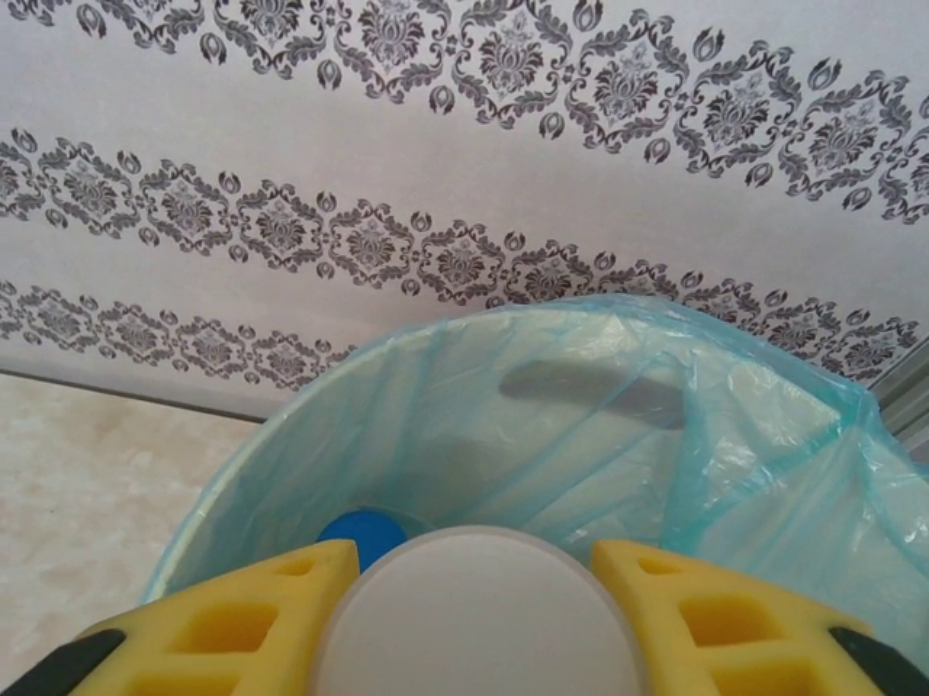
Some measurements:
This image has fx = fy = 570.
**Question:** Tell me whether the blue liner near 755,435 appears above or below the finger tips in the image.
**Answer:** above

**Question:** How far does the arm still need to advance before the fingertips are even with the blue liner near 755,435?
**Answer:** about 0.127 m

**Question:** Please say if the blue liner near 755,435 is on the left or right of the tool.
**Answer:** right

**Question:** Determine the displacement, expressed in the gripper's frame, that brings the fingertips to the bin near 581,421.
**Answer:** right 0.054 m, down 0.071 m, forward 0.157 m

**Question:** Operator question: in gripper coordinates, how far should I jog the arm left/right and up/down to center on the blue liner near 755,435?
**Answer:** right 0.120 m, down 0.060 m

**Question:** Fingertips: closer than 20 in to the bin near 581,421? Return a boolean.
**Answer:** true

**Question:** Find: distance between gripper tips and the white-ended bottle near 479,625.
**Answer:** about 0.026 m

